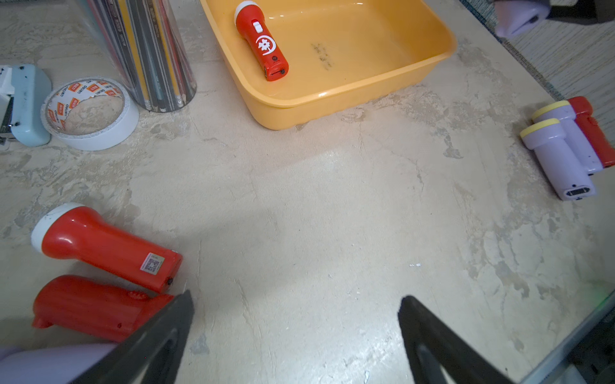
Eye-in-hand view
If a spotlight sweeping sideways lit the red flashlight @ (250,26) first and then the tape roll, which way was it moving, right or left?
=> left
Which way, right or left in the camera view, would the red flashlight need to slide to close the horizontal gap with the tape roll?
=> left
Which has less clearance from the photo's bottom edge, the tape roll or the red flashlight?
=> the tape roll
